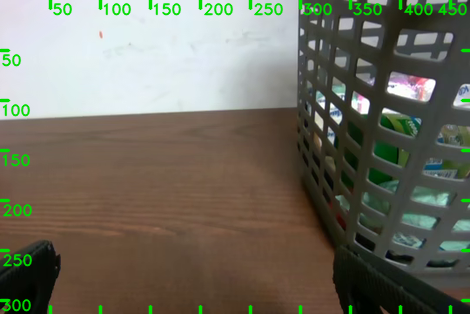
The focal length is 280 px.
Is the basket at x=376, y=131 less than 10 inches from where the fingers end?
yep
